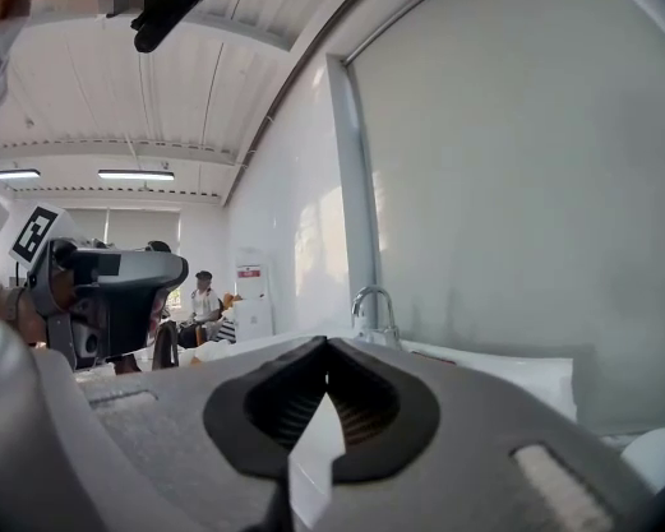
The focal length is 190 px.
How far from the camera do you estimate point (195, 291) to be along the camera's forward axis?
2.223 metres

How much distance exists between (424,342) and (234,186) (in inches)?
152.65

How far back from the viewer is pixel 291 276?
54.53 inches

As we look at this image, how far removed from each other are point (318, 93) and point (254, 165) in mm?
1524

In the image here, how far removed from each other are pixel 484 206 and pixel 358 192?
0.596 metres

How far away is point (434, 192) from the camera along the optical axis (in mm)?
695

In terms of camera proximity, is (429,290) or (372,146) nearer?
(429,290)

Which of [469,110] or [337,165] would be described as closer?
[469,110]

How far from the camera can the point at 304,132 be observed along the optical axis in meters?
1.172

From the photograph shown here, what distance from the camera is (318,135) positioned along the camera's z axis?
3.416 feet

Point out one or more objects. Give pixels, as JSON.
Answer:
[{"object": "faucet", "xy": [388, 332]}]

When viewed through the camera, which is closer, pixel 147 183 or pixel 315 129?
pixel 315 129

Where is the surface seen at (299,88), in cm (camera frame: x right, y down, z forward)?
(-26.7, -148.3, 122.5)

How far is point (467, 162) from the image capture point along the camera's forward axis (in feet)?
1.882

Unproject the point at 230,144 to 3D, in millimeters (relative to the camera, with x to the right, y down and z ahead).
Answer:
(-1452, -1704, 2223)

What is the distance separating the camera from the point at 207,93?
1.300 m

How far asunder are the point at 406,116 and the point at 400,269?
73.2 cm

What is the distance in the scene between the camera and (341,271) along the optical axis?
94.3 cm
